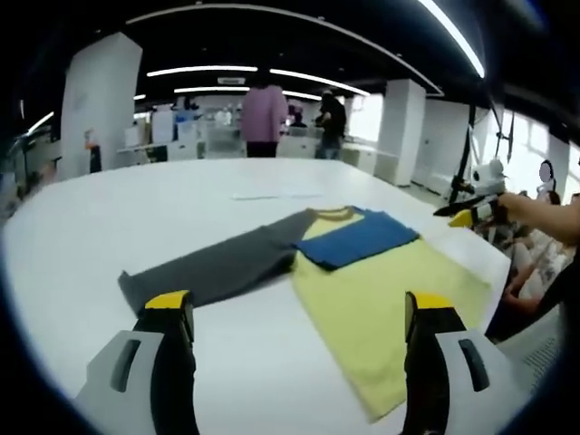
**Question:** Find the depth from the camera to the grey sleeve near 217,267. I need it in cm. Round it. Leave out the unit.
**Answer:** 27

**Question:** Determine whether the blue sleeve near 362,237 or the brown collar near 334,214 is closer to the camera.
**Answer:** blue sleeve

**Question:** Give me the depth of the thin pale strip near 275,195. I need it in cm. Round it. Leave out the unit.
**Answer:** 56

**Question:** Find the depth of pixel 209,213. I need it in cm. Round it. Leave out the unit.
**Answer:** 42

